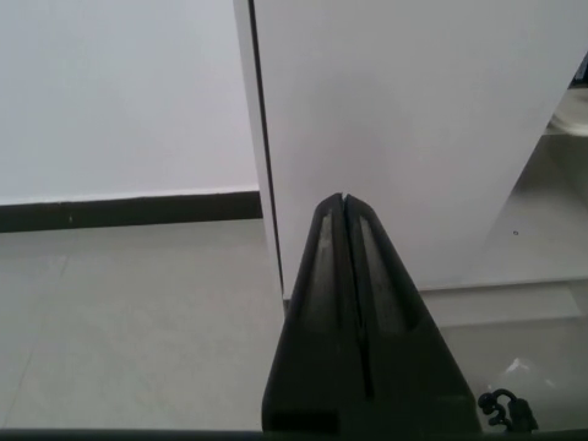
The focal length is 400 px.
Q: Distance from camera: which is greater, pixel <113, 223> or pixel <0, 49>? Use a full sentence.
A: Of pixel <113, 223> and pixel <0, 49>, the more remote from the camera is pixel <113, 223>.
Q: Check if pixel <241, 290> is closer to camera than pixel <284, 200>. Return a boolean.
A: false
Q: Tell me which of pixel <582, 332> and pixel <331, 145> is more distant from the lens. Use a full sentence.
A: Depth comparison of pixel <582, 332> and pixel <331, 145>: the farther is pixel <582, 332>.
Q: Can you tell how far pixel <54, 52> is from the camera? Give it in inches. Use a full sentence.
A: Along the camera's viewing axis, pixel <54, 52> is 22.3 inches out.
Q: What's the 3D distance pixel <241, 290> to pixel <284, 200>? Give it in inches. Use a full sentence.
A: distance from pixel <241, 290> to pixel <284, 200> is roughly 14.4 inches
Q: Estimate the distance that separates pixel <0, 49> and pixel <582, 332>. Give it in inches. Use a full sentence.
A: From pixel <0, 49> to pixel <582, 332> it is 40.2 inches.
